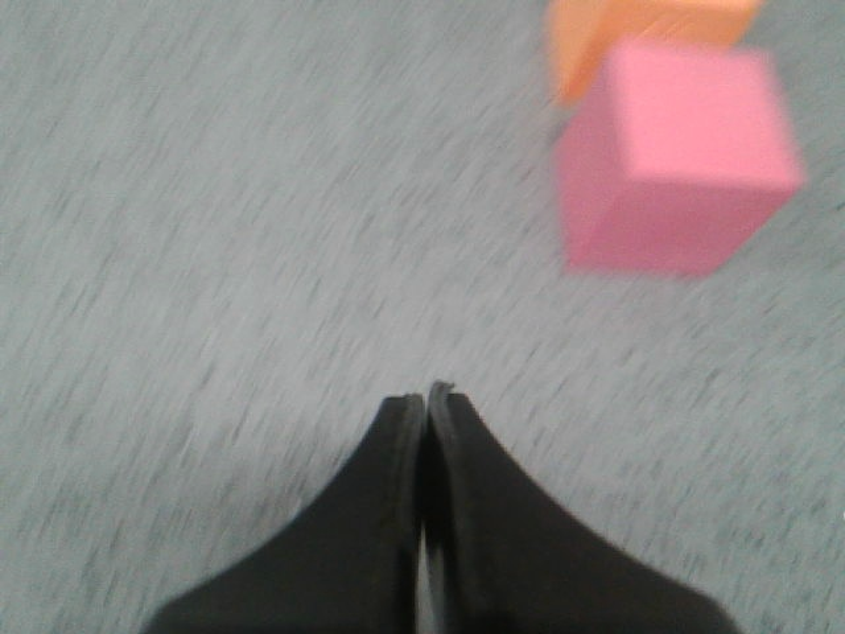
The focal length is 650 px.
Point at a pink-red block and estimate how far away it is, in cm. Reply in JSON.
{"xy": [676, 152], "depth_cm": 21.3}
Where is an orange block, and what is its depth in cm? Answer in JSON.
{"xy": [585, 27], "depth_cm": 27.7}
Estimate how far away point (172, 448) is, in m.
0.20
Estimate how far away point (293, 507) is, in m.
0.20
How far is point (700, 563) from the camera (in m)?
0.21
